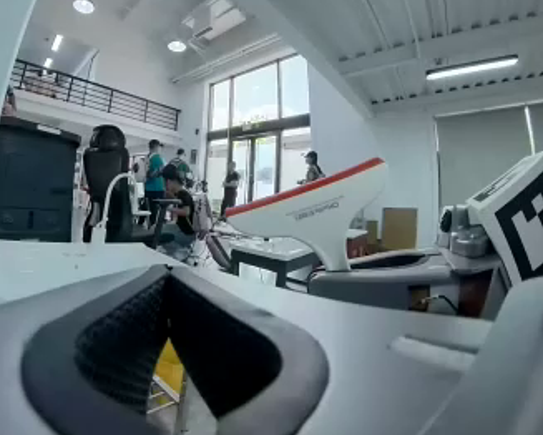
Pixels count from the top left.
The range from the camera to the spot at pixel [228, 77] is 20.6 ft.
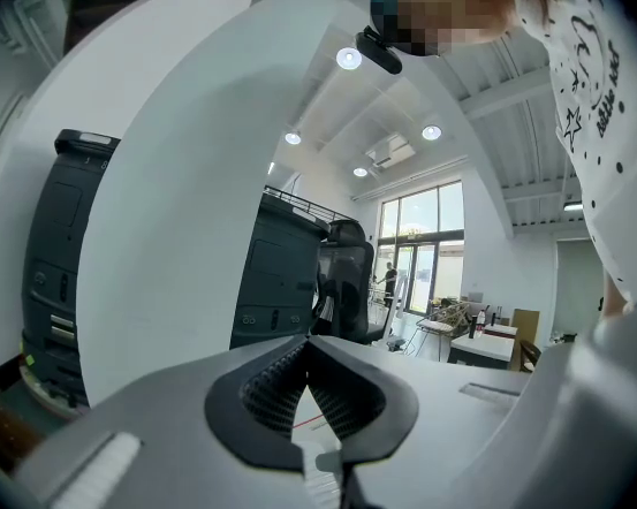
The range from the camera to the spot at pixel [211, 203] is 0.6 ft.
